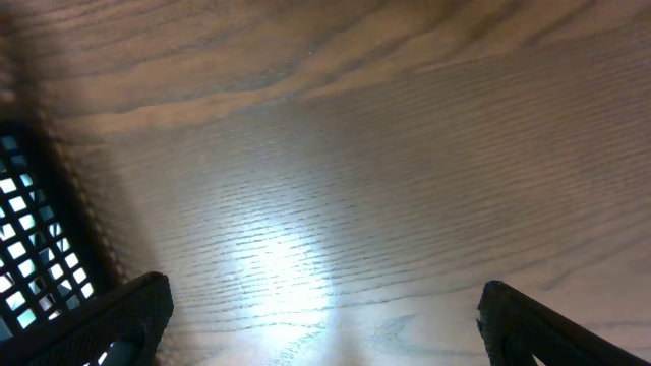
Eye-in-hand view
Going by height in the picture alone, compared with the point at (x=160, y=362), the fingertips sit higher.
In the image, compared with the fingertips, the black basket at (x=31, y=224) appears higher.
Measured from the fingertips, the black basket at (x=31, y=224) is 0.224 metres away.
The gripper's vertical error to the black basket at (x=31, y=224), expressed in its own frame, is 0.043 metres down.
